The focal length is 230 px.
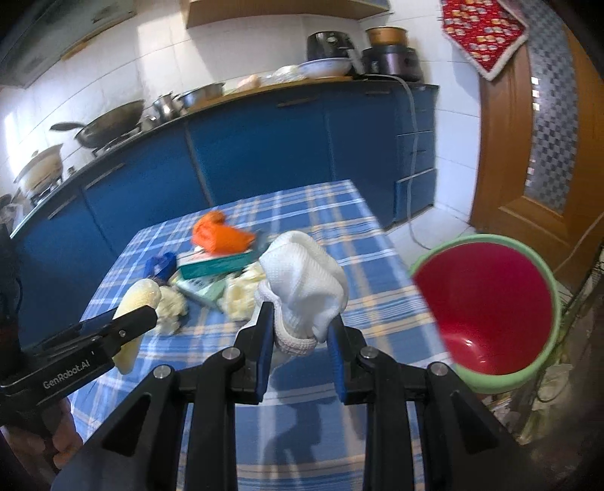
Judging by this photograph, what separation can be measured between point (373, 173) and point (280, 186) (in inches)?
18.01

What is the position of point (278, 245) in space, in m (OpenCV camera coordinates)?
(-0.009, -0.002, 0.102)

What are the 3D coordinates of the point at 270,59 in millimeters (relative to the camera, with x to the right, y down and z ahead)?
(-157, -1014, 924)

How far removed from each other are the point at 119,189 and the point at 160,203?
0.149 m

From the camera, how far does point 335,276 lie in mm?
107

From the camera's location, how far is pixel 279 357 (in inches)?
4.72

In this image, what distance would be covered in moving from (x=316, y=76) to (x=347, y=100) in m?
0.152

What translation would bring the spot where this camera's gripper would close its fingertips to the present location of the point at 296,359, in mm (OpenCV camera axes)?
(-3, 63, 64)

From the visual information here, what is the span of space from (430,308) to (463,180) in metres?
1.098

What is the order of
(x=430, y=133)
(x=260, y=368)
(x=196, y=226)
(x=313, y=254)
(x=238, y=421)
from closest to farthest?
(x=260, y=368) → (x=313, y=254) → (x=238, y=421) → (x=196, y=226) → (x=430, y=133)

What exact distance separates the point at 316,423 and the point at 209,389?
0.437 feet

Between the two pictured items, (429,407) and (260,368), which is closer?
(429,407)

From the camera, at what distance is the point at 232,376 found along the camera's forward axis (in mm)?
68

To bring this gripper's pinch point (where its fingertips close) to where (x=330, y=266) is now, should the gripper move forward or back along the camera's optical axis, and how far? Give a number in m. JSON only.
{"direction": "back", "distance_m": 0.020}

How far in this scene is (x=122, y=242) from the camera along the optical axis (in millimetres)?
595

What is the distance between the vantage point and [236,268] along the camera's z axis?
0.878ft

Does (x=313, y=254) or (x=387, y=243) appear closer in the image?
(x=313, y=254)

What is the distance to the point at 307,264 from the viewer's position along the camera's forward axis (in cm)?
9.6

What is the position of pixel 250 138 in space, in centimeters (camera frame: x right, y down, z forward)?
(-15.2, -35.0, 65.7)

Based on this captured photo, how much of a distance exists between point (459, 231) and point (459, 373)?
48.58 inches

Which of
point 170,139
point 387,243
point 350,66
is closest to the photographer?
point 387,243

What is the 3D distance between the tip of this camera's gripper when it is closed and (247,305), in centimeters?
10.7

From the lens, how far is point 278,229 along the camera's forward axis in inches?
14.99

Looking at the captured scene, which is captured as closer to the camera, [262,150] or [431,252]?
[431,252]

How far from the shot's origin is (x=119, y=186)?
1.699 ft

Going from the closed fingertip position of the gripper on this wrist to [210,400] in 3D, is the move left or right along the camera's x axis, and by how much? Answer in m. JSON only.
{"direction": "left", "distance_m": 0.026}

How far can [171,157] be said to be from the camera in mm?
568
